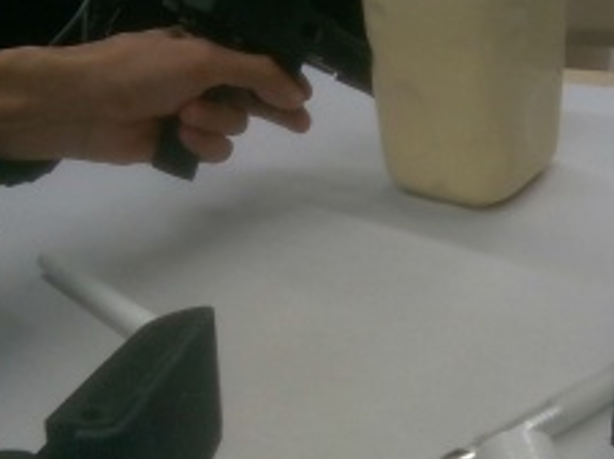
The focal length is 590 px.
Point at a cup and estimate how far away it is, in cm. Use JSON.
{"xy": [465, 33], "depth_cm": 26.5}
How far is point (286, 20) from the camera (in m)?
0.284
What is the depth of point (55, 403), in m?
0.247
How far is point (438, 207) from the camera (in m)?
0.335
